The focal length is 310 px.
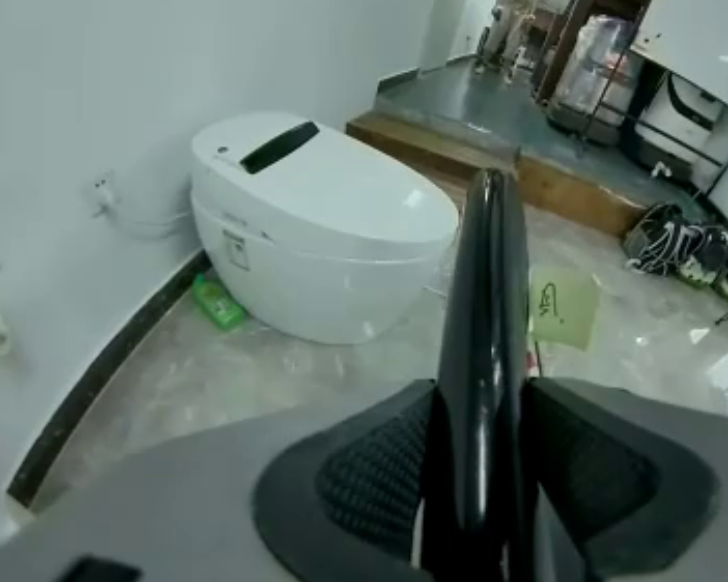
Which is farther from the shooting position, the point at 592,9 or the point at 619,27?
the point at 592,9

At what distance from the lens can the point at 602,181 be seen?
1492mm

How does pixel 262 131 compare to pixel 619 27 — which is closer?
pixel 262 131

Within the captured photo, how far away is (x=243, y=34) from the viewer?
0.792 m

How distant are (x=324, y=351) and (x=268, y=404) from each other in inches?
8.86

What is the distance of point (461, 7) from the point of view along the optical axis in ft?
7.940

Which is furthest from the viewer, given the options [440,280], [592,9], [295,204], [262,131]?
[592,9]

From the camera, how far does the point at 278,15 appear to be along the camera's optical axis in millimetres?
849

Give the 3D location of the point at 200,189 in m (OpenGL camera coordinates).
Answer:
(-0.396, 0.219, -0.733)

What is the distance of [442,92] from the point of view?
7.388 feet

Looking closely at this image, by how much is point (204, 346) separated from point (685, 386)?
182.3 cm

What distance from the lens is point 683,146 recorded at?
1.507 m

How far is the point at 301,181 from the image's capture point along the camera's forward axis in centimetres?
70.8

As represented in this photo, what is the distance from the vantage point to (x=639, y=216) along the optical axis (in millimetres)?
1396

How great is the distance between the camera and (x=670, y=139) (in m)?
1.539

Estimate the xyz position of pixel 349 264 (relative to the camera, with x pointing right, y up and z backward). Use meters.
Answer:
(-0.032, 0.057, -0.702)

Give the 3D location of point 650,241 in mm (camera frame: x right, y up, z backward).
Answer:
(1566, 218, -1250)

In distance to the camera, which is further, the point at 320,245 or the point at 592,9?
the point at 592,9

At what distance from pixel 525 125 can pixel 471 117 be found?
0.544 metres

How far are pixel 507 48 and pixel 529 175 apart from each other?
10.365 feet

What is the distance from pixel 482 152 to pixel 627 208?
1011 mm

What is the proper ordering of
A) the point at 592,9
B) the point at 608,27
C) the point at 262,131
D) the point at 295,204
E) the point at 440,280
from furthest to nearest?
the point at 592,9 > the point at 608,27 > the point at 440,280 > the point at 262,131 > the point at 295,204

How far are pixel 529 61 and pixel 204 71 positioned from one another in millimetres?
5000
